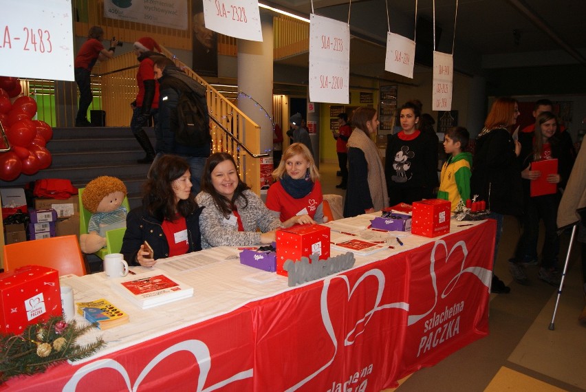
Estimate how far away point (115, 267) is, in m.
1.795
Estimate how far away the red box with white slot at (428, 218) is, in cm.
263.1
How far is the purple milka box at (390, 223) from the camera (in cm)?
277.8
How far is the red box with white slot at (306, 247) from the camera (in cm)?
192.0
